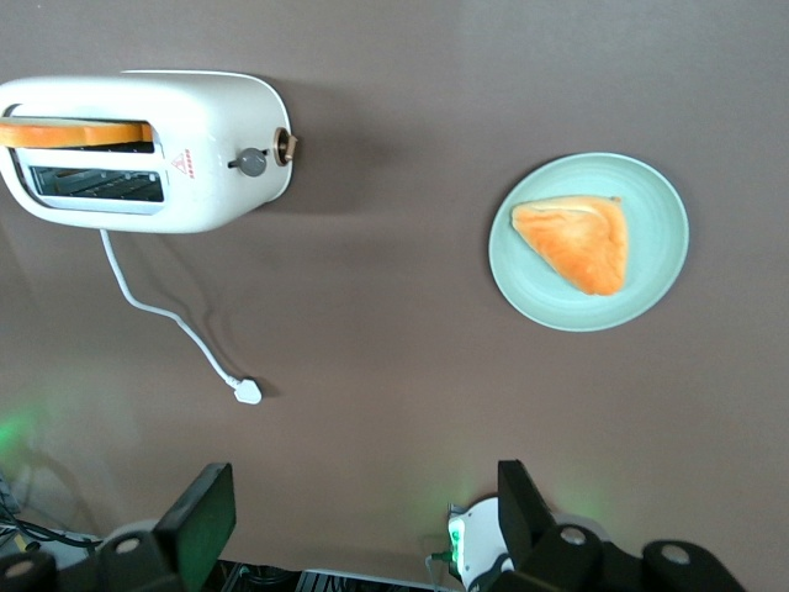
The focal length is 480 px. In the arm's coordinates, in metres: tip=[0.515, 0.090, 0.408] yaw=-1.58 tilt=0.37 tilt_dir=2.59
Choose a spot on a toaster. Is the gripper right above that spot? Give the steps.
Toaster: at (212, 159)
Spot straight below the gripper: (464, 187)
Error right in the picture ≈ -0.195 m
Error up in the picture ≈ 0.054 m
Picture right, in the arm's axes = (cos(yaw), sin(yaw)) = (cos(-1.58), sin(-1.58)) = (-0.009, -1.000)
Picture up, in the arm's axes = (-sin(yaw), cos(yaw)) = (1.000, -0.009)
Move = error right · picture right + error up · picture up = -0.195 · (-0.009, -1.000) + 0.054 · (1.000, -0.009) = (0.056, 0.195) m
Goal = tip + move = (0.515, 0.090) + (0.056, 0.195) = (0.571, 0.285) m
Length of the move = √(0.056² + 0.195²) = 0.203 m
Lined up (within 0.02 m)? 0.203 ≥ 0.02, so no
